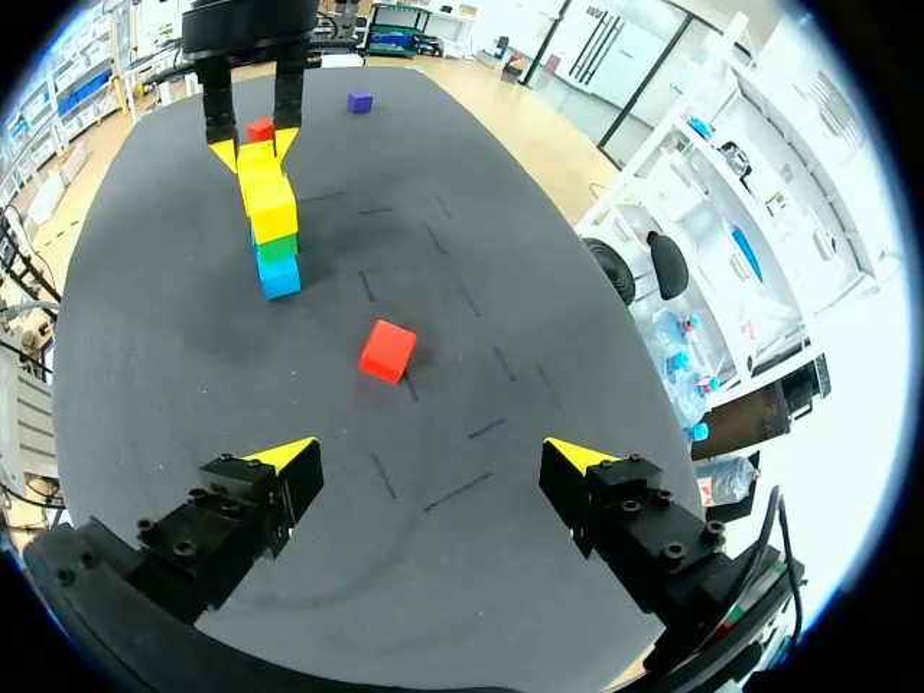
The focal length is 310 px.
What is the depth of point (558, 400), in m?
0.259
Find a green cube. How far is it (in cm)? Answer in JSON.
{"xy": [280, 249], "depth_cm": 18.7}
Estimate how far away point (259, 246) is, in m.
0.173
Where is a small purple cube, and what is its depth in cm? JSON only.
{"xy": [361, 100], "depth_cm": 35.3}
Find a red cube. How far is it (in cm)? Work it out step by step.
Pixel: (386, 354)
Edge pixels: (366, 343), (407, 360)
Size in pixels = √((407 − 366)² + (360 − 343)²) = 44 px
Physical size ≈ 3.0 cm
Distance = focal length × physical size ÷ size in pixels = 310 × 3.0 ÷ 44 = 21.1 cm
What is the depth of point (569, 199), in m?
1.743
